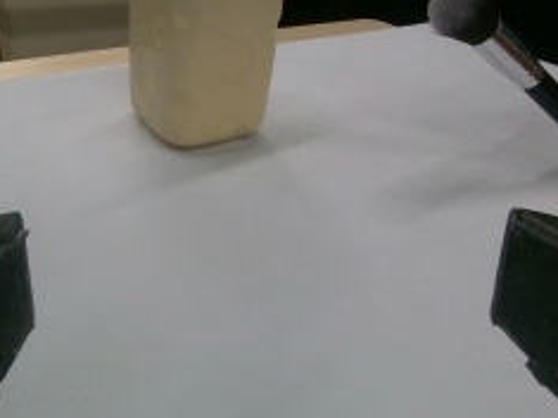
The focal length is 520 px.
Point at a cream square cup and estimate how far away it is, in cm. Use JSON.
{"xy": [205, 17], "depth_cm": 29.7}
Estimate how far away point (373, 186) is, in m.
0.33
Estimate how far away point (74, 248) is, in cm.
26.0
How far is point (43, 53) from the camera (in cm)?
153.3
